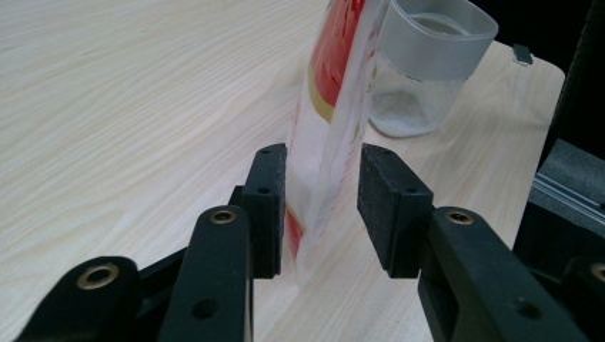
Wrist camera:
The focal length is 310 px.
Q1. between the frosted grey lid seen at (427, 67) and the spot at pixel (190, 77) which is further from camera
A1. the spot at pixel (190, 77)

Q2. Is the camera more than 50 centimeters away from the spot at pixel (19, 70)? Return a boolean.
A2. false

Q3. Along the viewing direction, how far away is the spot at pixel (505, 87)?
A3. roughly 37.5 centimeters

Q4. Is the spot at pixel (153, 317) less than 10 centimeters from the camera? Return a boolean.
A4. true

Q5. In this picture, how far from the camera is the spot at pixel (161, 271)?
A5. roughly 6.7 centimeters

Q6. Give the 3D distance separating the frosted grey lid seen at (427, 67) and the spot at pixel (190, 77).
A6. roughly 22.6 centimeters

